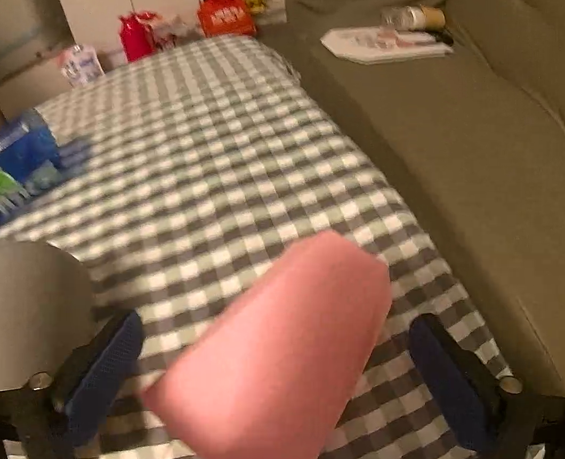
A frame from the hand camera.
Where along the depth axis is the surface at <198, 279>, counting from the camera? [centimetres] 17.9
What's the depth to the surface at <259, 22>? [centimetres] 158.4
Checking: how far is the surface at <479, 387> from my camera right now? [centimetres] 6.6
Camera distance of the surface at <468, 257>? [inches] 16.9
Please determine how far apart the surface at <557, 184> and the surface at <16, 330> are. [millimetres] 740
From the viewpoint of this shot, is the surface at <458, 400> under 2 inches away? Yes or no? no
